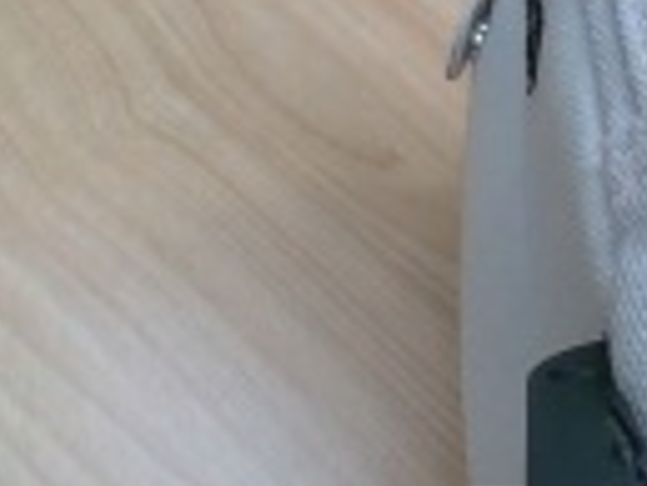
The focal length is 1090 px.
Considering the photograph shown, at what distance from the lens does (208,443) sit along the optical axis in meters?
0.244

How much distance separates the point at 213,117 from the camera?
1.016 ft

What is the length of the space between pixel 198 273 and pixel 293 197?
0.034 metres

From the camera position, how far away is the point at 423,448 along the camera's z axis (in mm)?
246

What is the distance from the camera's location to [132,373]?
255 mm

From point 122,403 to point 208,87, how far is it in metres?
0.103

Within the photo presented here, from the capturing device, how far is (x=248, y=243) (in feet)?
0.926

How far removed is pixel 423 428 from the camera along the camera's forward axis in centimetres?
24.9

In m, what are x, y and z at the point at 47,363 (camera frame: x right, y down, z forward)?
(-0.058, 0.027, 0.256)

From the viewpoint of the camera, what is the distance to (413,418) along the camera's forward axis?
0.823 feet

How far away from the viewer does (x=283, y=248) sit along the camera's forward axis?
28.1cm

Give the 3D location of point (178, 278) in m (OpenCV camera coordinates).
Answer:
(-0.033, 0.009, 0.274)

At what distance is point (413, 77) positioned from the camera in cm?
32.7

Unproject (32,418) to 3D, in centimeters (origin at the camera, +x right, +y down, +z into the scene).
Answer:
(-5.9, 3.8, 24.7)
